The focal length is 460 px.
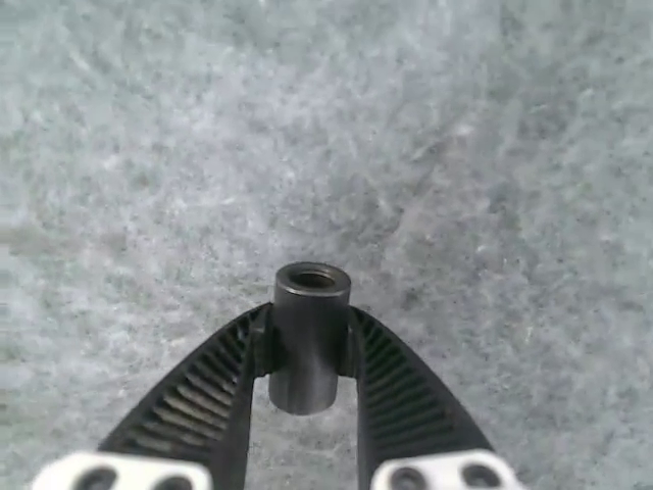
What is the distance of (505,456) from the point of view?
152 millimetres

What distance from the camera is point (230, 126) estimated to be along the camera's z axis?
130 millimetres

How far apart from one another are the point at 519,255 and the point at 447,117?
0.047 metres

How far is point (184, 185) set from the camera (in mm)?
133

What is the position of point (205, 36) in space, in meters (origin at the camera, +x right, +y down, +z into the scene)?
(-0.035, -0.057, 0.125)

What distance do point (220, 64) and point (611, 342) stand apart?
0.144 m

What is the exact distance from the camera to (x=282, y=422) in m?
0.147

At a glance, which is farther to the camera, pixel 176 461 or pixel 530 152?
pixel 530 152

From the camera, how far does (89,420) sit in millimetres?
144

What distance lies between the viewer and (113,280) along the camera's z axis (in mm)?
136

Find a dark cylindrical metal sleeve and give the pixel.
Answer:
(308, 352)

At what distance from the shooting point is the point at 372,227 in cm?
13.6

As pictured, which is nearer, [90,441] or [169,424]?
[169,424]

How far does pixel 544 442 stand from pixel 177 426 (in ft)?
0.403

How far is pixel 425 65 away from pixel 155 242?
0.302ft

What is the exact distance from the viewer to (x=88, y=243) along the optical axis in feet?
0.440

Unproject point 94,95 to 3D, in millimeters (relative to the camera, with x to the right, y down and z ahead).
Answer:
(-66, -41, 127)

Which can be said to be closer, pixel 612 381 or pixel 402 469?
pixel 402 469
